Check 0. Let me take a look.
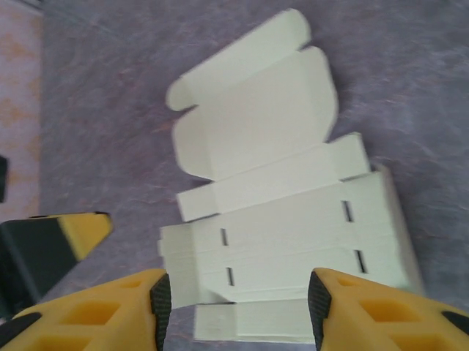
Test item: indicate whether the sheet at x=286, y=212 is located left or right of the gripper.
right
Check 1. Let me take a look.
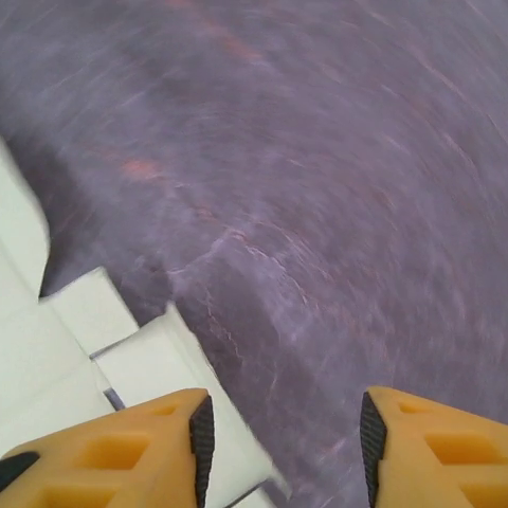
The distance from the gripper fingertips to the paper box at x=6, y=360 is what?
7.0 inches
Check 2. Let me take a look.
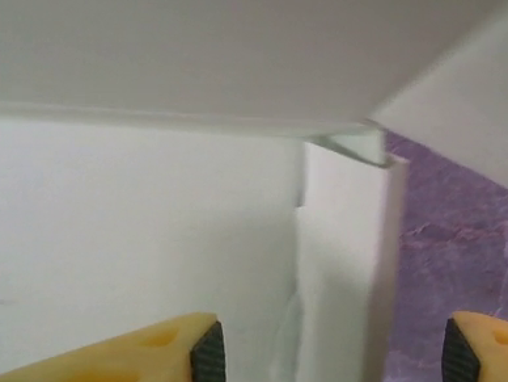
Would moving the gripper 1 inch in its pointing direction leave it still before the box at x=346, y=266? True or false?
false
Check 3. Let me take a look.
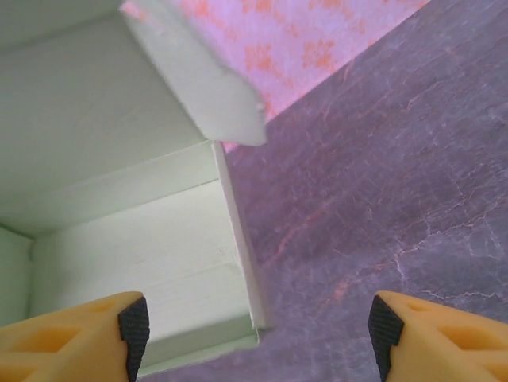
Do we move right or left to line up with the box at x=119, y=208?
left
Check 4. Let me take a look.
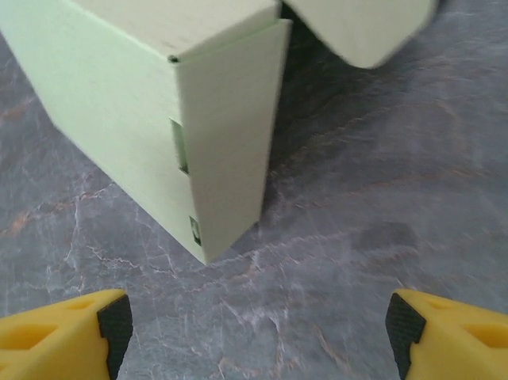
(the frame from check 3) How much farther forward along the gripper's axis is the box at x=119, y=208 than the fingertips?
4.5 inches
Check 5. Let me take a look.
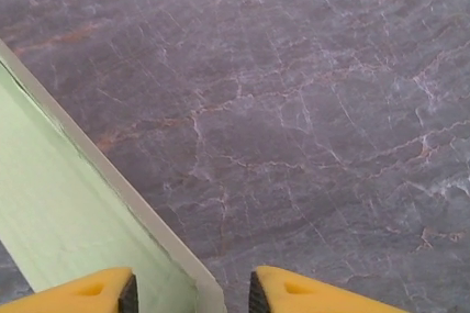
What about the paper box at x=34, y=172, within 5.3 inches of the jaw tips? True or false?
true
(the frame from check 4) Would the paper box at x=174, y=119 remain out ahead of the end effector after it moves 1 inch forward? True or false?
false
